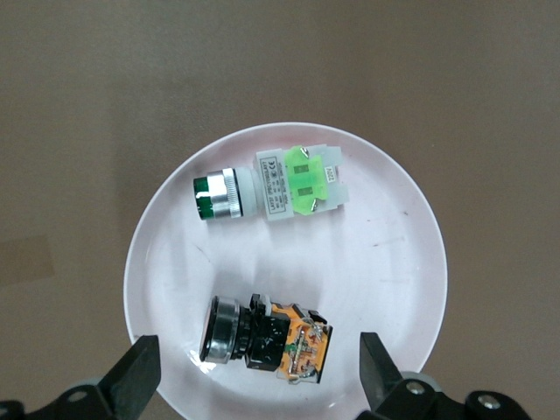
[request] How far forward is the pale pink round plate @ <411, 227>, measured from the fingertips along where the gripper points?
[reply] 5.3 cm
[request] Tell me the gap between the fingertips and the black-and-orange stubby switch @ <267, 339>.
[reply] 1.4 cm
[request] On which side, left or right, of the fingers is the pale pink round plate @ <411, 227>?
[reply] right
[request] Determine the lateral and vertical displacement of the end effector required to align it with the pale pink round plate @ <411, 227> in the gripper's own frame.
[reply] right: 9.1 cm, up: 4.9 cm
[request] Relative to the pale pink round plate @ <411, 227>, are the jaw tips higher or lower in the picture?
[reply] lower
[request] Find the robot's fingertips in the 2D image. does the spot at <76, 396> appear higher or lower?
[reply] lower
